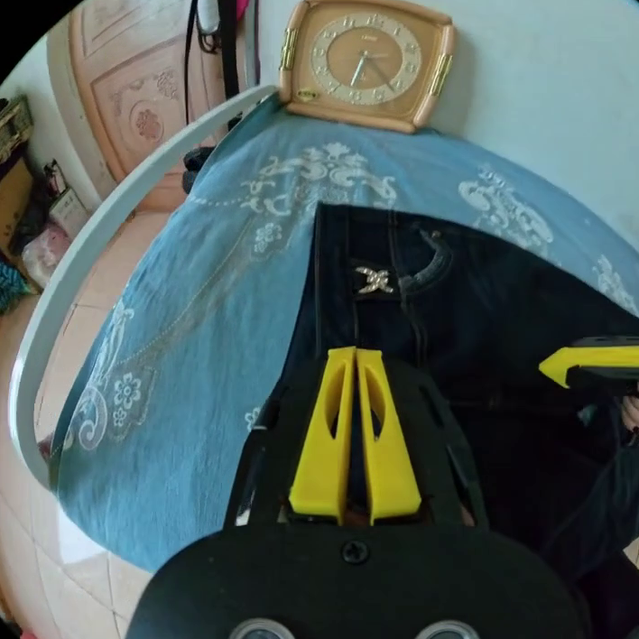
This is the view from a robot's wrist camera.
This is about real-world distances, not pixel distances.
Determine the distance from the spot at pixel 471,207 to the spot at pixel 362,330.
0.508 meters
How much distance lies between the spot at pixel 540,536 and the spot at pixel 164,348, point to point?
0.648 meters
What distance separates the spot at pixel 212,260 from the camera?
0.414 meters
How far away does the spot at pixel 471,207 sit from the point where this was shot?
0.564 meters
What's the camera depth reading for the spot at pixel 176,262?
0.410 meters
